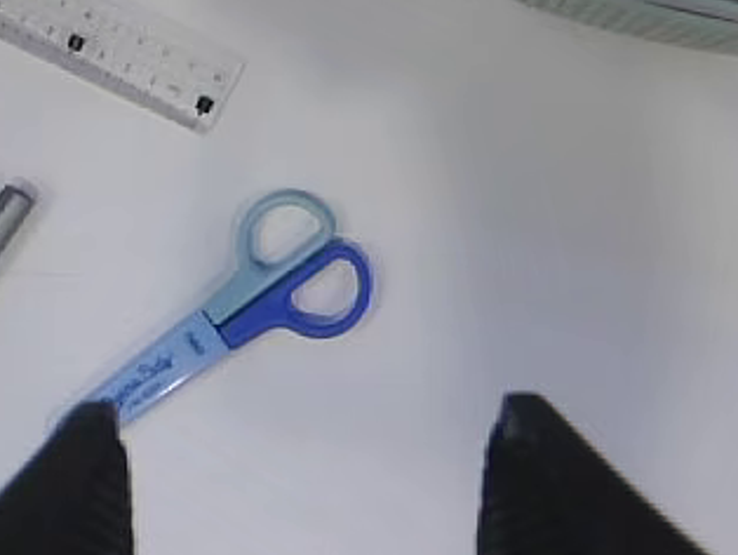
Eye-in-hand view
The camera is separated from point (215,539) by 0.400 m.
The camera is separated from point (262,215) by 0.399 m.
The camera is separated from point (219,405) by 0.400 m.
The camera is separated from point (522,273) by 0.400 m.
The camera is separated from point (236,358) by 0.400 m.
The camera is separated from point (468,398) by 0.400 m.
